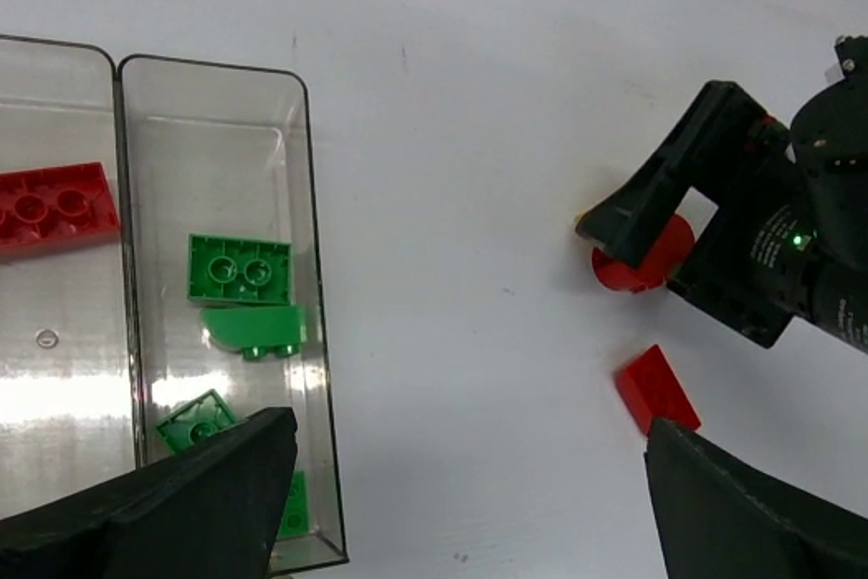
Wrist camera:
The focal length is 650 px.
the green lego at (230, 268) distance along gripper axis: 15.3 cm
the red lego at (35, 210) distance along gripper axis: 14.9 cm
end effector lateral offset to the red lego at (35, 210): Left 20.0 cm
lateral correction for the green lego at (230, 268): Left
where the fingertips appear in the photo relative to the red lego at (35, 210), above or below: Below
